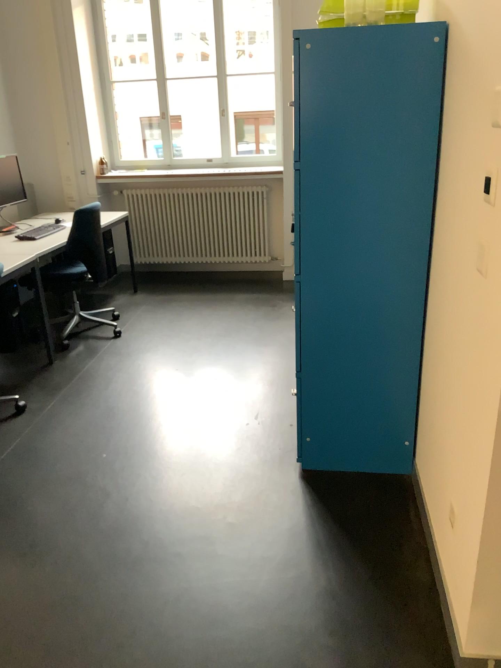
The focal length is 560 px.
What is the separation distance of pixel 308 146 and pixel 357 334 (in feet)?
2.46

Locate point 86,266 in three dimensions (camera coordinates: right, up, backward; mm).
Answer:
(-1361, 504, -4645)

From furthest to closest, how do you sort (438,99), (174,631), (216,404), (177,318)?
1. (177,318)
2. (216,404)
3. (438,99)
4. (174,631)

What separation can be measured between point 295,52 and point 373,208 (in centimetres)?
60

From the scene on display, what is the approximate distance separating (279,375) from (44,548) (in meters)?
1.72

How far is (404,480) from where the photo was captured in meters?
2.39

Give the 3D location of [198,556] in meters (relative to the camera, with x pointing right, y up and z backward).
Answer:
(-0.19, -0.83, -2.02)

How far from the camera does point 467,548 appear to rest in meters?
1.49

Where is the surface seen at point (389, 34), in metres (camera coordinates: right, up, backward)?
(0.46, 0.96, -1.83)

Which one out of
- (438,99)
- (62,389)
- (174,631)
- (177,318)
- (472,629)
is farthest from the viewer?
(177,318)

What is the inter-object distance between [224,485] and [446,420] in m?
1.05

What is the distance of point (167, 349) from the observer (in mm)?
3836

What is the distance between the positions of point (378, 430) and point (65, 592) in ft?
4.43

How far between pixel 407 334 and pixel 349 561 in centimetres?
88

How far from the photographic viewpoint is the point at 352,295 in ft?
7.13

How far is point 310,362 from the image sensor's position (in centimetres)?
229

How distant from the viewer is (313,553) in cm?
201

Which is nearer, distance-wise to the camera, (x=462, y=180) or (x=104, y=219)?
(x=462, y=180)

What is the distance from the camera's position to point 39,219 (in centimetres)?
461

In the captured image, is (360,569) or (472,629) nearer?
(472,629)

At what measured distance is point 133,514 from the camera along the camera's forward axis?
7.36ft

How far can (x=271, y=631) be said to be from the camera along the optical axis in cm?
171

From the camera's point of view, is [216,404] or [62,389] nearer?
[216,404]
